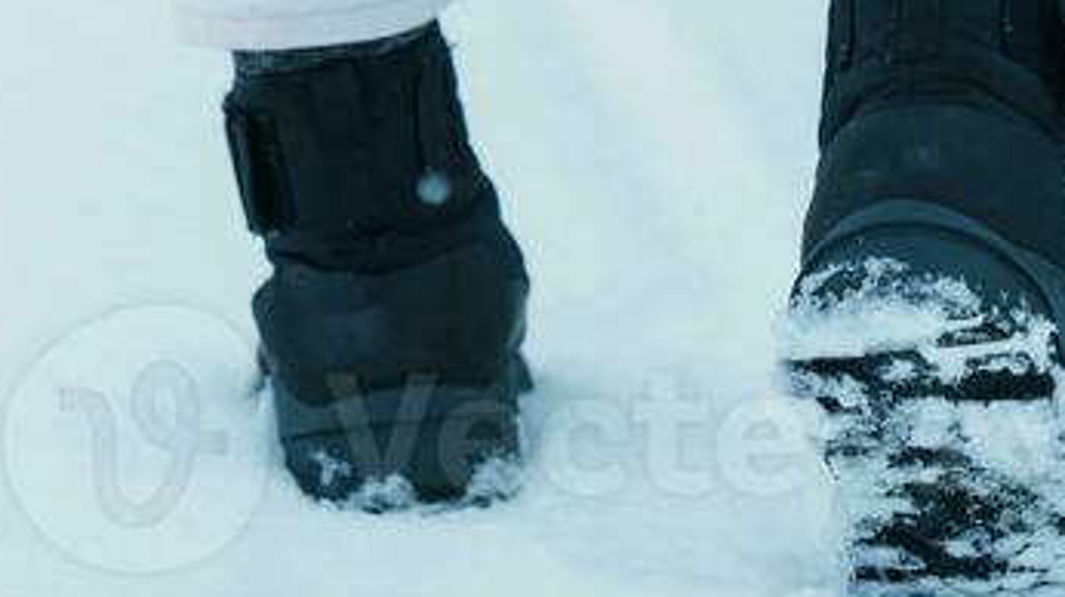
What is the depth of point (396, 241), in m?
5.902
